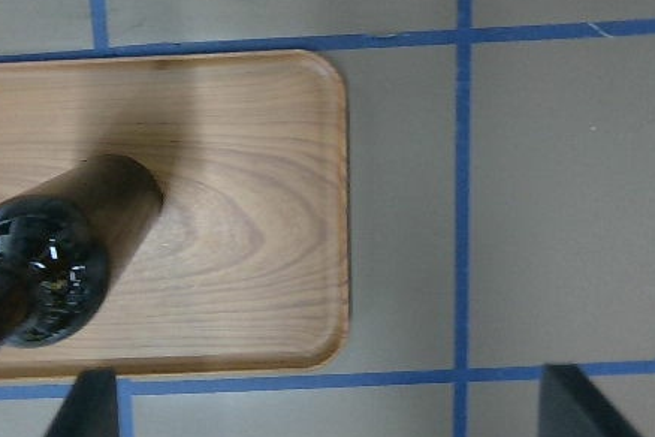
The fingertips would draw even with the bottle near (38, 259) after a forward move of 15 centimeters.
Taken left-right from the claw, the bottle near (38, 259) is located 12 centimeters left.
